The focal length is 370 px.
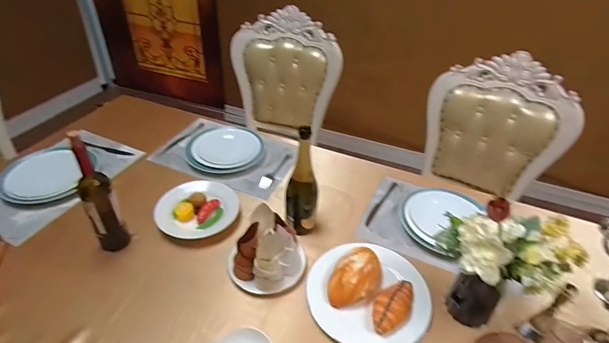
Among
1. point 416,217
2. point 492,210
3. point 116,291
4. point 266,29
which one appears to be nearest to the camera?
point 492,210

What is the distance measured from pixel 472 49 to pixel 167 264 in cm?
129.4

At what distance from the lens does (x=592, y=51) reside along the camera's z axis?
124.0cm

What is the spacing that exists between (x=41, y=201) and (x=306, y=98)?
1142 mm

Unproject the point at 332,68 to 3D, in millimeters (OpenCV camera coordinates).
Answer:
(128, -471, 1695)

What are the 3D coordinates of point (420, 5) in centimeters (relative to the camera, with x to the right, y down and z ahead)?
(42.8, -61.0, 135.6)

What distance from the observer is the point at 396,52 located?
1.480m

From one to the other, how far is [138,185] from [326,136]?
3.239 ft

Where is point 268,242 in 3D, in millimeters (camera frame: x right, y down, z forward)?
(-86, 171, 884)

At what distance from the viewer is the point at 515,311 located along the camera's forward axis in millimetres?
847

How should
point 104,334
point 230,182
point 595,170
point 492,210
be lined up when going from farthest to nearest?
point 595,170 > point 230,182 > point 104,334 > point 492,210

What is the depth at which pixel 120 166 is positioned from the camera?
1.237 m

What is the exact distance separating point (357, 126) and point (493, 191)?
65.0 centimetres

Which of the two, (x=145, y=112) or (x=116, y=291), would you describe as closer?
(x=116, y=291)

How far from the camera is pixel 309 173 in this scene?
927 millimetres

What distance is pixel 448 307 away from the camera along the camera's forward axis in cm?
86.9

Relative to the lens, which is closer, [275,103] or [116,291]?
[116,291]

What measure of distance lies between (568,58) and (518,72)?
6.06 inches

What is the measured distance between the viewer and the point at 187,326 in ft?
2.627

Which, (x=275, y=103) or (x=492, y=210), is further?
(x=275, y=103)

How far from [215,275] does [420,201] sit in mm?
610

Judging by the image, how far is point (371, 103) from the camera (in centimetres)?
165.4

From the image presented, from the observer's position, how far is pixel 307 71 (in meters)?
1.730
